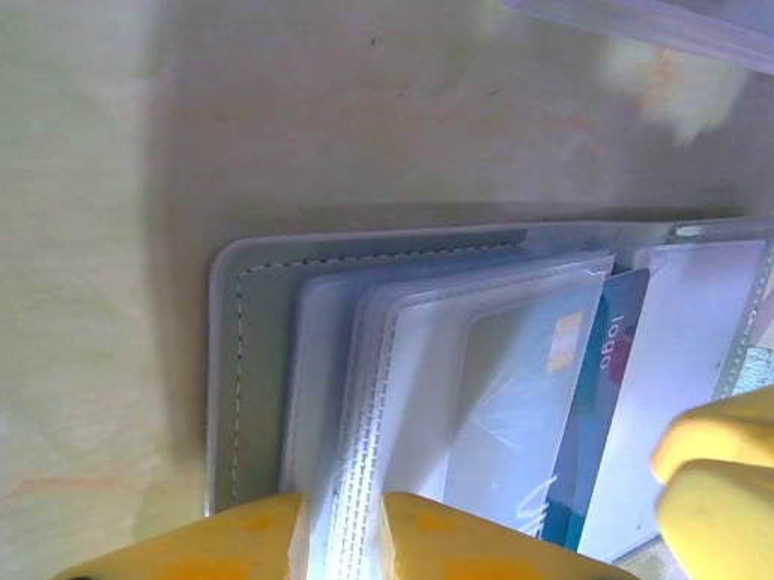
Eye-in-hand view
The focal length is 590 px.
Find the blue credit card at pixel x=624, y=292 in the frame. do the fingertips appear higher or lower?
Lower.
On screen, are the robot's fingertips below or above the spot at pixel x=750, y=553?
Above.
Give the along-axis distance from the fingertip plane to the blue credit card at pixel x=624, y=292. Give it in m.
0.036 m.
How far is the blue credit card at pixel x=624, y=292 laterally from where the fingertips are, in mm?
56 mm to the right.
